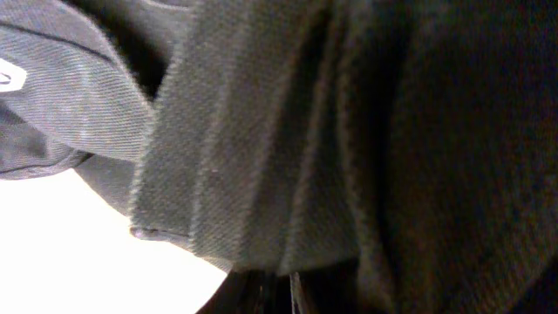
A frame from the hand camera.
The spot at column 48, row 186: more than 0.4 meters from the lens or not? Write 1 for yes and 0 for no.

0

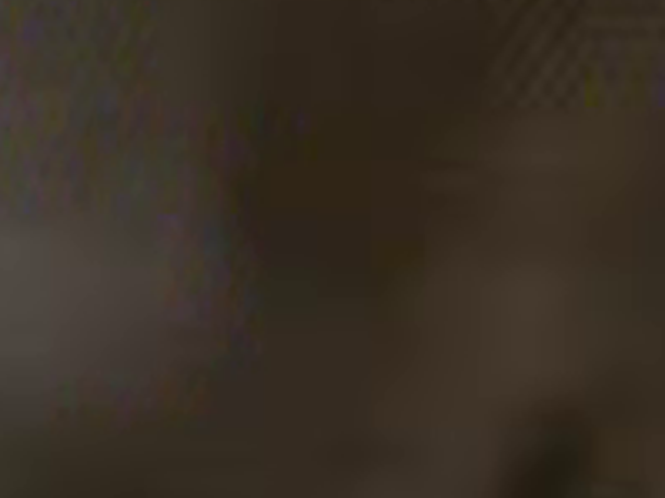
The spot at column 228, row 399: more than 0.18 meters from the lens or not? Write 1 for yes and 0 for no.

0

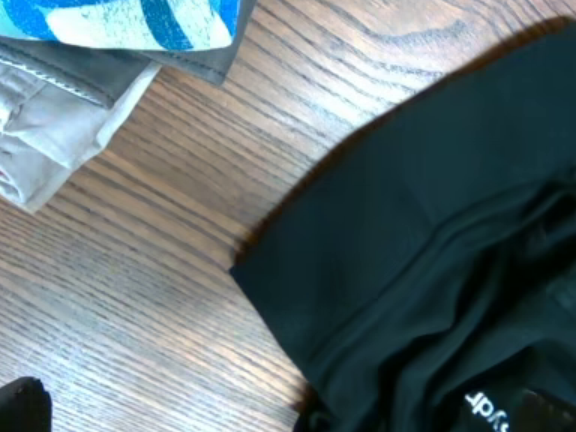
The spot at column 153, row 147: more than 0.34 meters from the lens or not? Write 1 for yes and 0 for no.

0

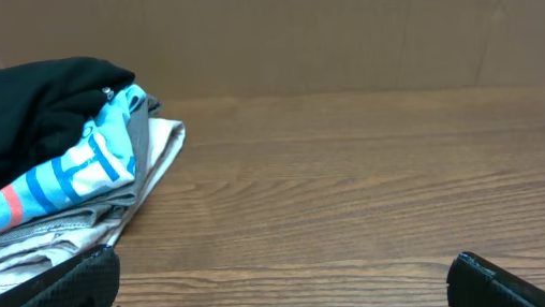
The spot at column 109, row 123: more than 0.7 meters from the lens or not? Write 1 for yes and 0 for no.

0

